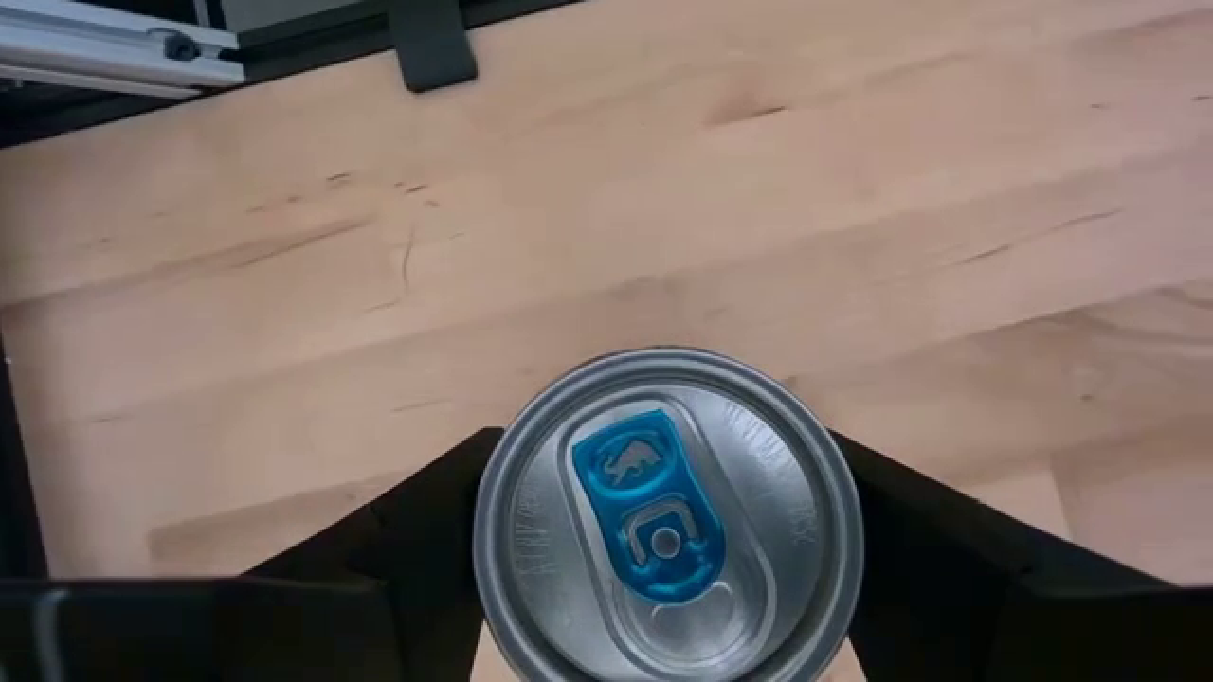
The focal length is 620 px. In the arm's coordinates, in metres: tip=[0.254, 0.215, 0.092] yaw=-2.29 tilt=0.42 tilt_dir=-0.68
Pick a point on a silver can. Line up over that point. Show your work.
Silver can: at (671, 527)
Where the gripper would land: (660, 448)
Offset right in the picture ~ -0.001 m
Offset up in the picture ~ -0.006 m
Picture right, in the arm's axes = (cos(yaw), sin(yaw)) = (cos(-2.29), sin(-2.29)) = (-0.659, -0.752)
Picture up, in the arm's axes = (-sin(yaw), cos(yaw)) = (0.752, -0.659)
Move = offset right * picture right + offset up * picture up = -0.001 * (-0.659, -0.752) + (-0.006) * (0.752, -0.659) = (-0.004, 0.005) m
New position = tip + move = (0.254, 0.215) + (-0.004, 0.005) = (0.250, 0.220) m
Distance to move = sqrt((-0.004)**2 + 0.005**2) = 0.006 m
Lined up before the move (within 0.02 m)? 0.006 < 0.02, so yes
